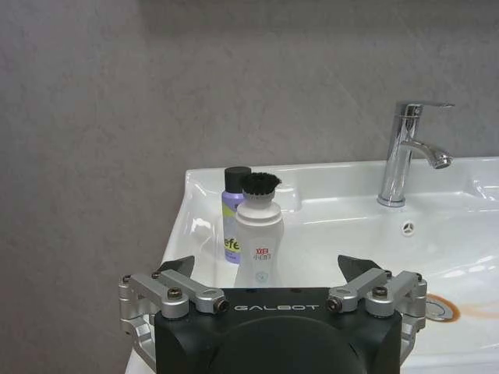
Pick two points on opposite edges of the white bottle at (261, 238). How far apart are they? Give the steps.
True size: about 3.6 cm
Edges: (237, 238), (280, 239)
Size in the image = sqrt((280 - 237)^2 + (239 - 238)^2) = 43 px
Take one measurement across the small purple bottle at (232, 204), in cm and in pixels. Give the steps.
True size: about 12.1 cm
Edges: (226, 258), (238, 166)
Size in the image = sqrt((238 - 226)^2 + (258 - 166)^2) = 93 px
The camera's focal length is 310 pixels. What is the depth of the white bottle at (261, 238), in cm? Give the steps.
Depth = focal length * true size / size in the image = 310 * 3.6 / 43 = 26.0 cm
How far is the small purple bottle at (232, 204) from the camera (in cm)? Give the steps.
Depth = focal length * true size / size in the image = 310 * 12.1 / 93 = 40.3 cm
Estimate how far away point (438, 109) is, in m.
0.619
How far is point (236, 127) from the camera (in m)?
0.585
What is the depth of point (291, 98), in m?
0.579
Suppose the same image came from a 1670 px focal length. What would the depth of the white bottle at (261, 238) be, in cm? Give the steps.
Depth = focal length * true size / size in the image = 1670 * 3.6 / 43 = 139.8 cm
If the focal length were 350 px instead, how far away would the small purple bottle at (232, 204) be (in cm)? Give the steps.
Depth = focal length * true size / size in the image = 350 * 12.1 / 93 = 45.5 cm
